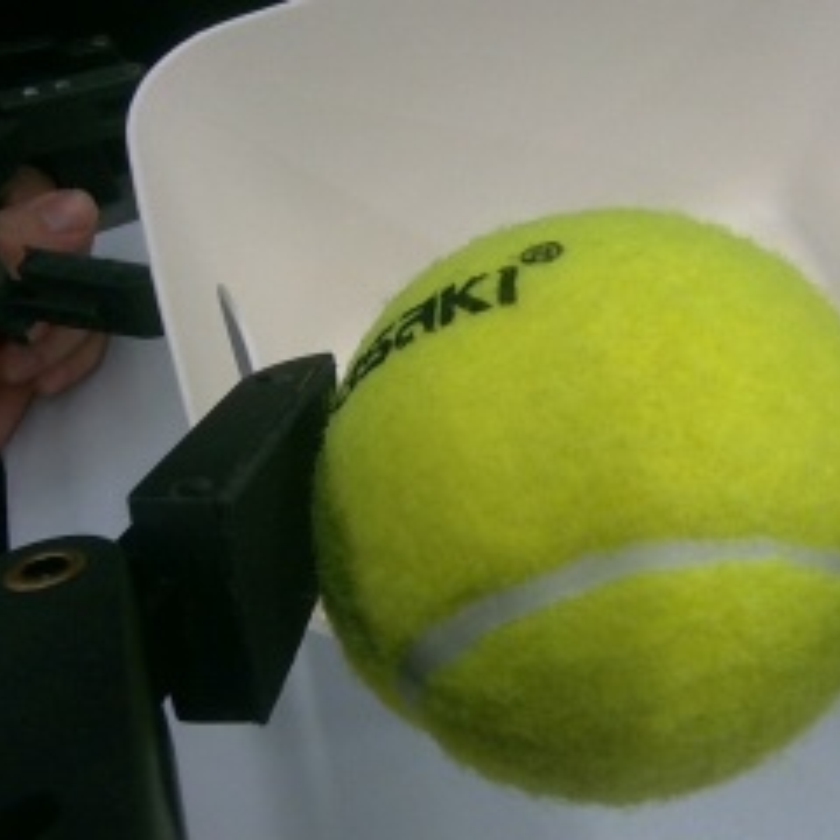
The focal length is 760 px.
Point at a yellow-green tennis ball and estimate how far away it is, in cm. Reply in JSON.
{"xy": [614, 481], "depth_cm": 6.8}
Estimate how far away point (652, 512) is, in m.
0.07
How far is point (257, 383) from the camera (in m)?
0.10
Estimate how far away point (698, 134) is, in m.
0.32
